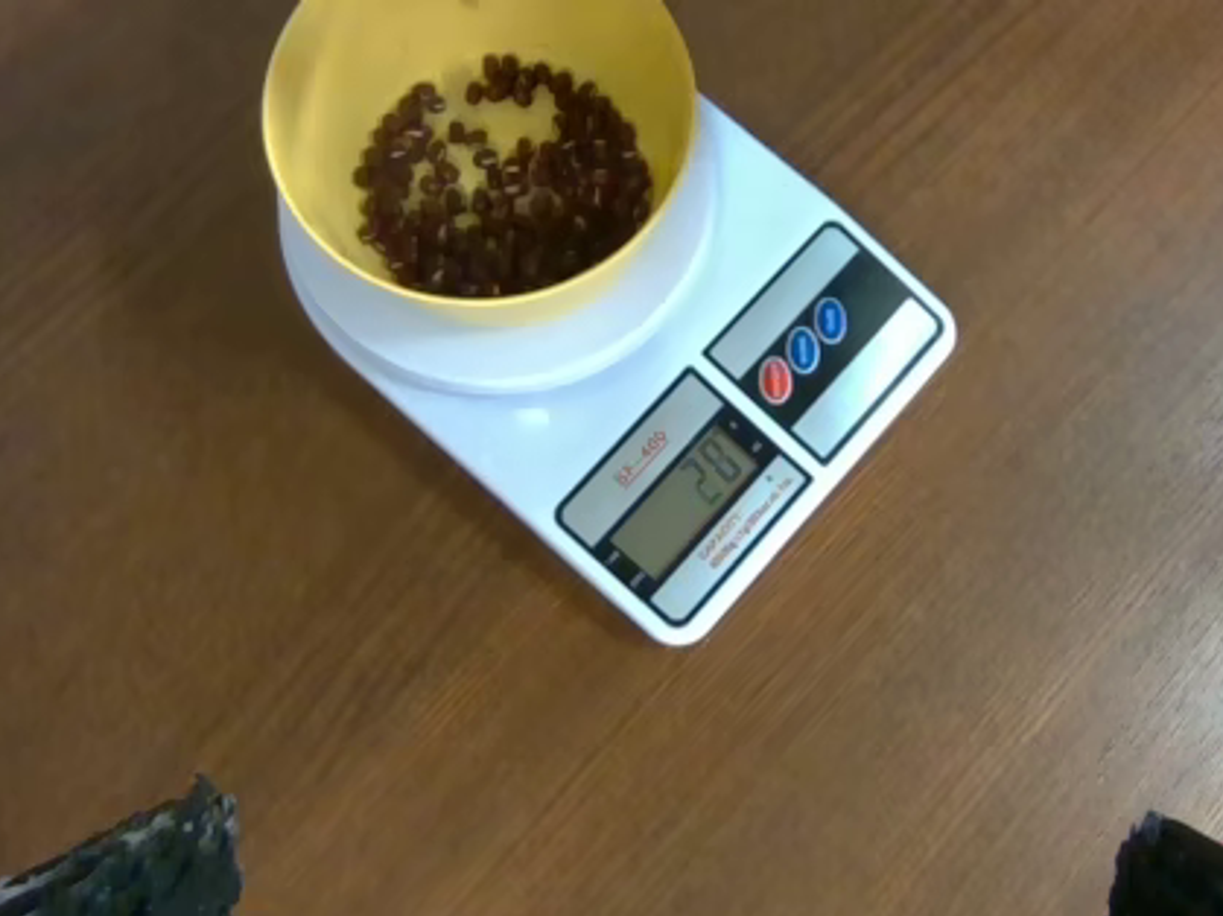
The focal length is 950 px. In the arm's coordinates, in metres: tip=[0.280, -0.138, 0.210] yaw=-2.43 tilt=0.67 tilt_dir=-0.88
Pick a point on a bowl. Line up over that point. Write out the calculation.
Bowl: pixel (360, 45)
Spot straight below the gripper: (674, 775)
Error right in the picture ~ -0.097 m
Error up in the picture ~ 0.213 m
Picture right, in the arm's axes = (cos(yaw), sin(yaw)) = (cos(-2.43), sin(-2.43)) = (-0.757, -0.653)
Picture up, in the arm's axes = (-sin(yaw), cos(yaw)) = (0.653, -0.757)
Move = error right * picture right + error up * picture up = -0.097 * (-0.757, -0.653) + 0.213 * (0.653, -0.757) = (0.213, -0.098) m
New position = tip + move = (0.280, -0.138) + (0.213, -0.098) = (0.493, -0.236) m
Distance to move = sqrt(0.213**2 + (-0.098)**2) = 0.234 m
Lined up before the move (within 0.02 m)? 0.234 >= 0.02, so no
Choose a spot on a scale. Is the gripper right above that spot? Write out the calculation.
Scale: pixel (666, 418)
Spot straight below the gripper: (674, 775)
Error right in the picture ~ -0.003 m
Error up in the picture ~ 0.114 m
Picture right, in the arm's axes = (cos(yaw), sin(yaw)) = (cos(-2.43), sin(-2.43)) = (-0.757, -0.653)
Picture up, in the arm's axes = (-sin(yaw), cos(yaw)) = (0.653, -0.757)
Move = error right * picture right + error up * picture up = -0.003 * (-0.757, -0.653) + 0.114 * (0.653, -0.757) = (0.077, -0.084) m
New position = tip + move = (0.280, -0.138) + (0.077, -0.084) = (0.357, -0.222) m
Distance to move = sqrt(0.077**2 + (-0.084)**2) = 0.114 m
Lined up (within 0.02 m)? 0.114 >= 0.02, so no
